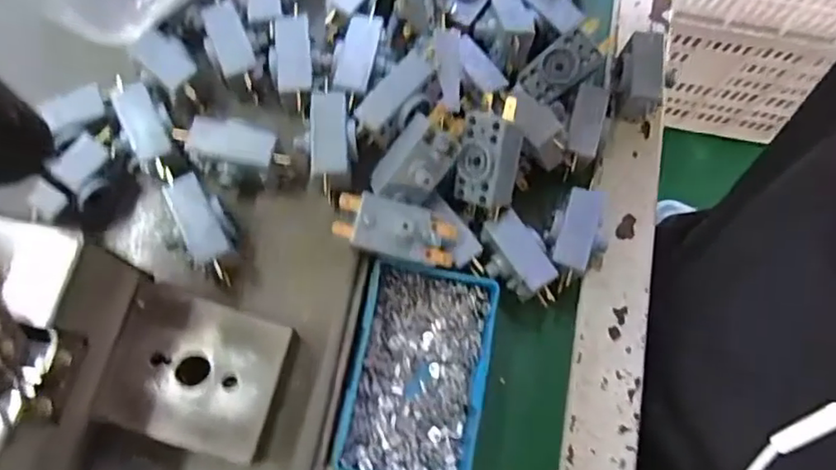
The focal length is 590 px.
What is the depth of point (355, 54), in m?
0.328
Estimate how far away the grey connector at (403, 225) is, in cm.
31.2
